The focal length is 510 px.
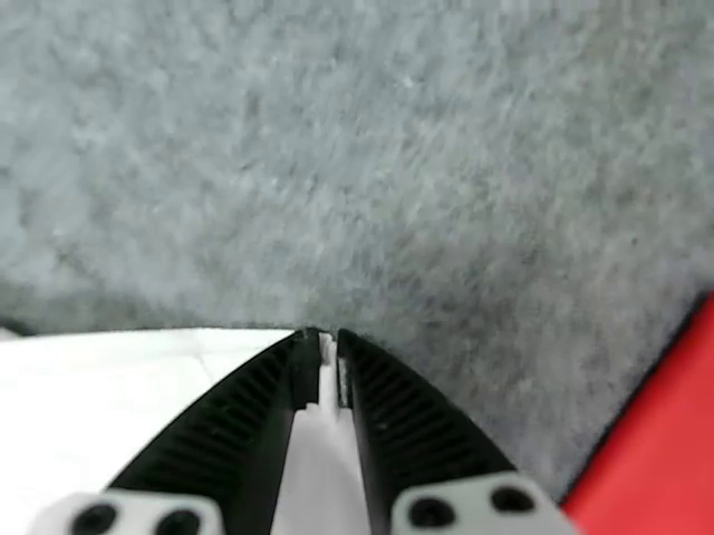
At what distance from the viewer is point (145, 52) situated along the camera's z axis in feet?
0.331

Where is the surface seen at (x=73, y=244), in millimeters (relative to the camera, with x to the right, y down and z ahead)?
(-61, -4, 114)

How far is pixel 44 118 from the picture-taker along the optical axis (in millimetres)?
104

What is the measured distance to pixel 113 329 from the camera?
4.82 inches

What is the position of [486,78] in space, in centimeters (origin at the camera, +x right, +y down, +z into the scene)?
(3.0, -3.8, 10.5)

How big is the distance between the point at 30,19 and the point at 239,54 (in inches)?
1.59

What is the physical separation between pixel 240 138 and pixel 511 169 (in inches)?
2.34

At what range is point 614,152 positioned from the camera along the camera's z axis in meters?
0.113

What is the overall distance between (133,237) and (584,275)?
0.106m

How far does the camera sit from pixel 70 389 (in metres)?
0.128

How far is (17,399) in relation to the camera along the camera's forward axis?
12.9 cm

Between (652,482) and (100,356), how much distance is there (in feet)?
0.489

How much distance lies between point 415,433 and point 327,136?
0.062m

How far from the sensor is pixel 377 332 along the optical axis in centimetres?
12.6

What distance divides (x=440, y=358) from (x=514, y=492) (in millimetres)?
55

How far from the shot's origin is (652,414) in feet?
0.428

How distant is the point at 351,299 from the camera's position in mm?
122

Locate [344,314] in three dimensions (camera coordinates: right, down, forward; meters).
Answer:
(0.000, 0.013, 0.124)
